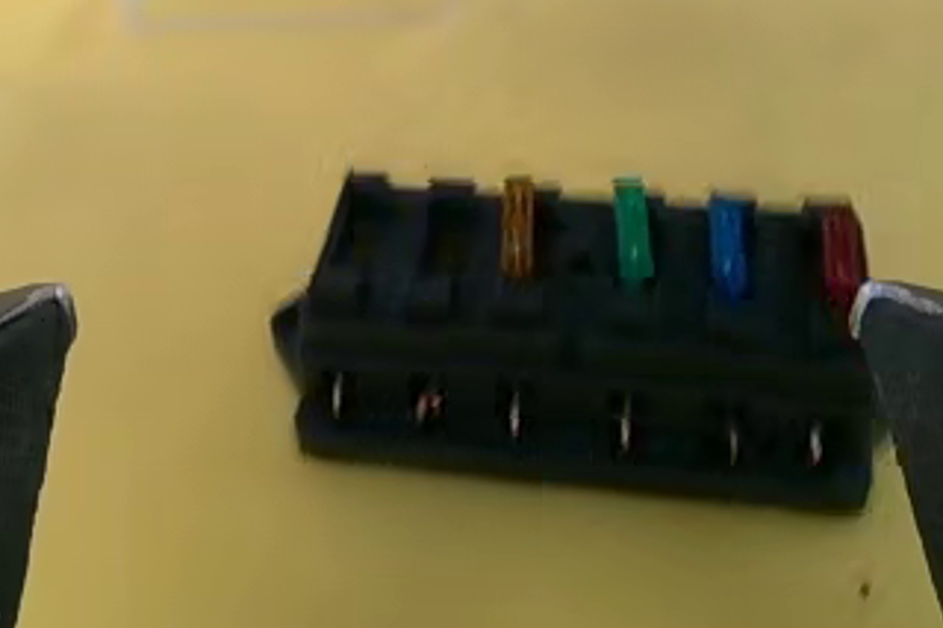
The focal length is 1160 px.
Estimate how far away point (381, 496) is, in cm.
20.0
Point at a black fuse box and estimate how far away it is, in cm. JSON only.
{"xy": [443, 355], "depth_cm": 19.1}
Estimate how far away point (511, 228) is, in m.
0.195
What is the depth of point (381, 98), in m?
0.283
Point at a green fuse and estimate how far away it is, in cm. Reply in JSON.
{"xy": [632, 201], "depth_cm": 19.2}
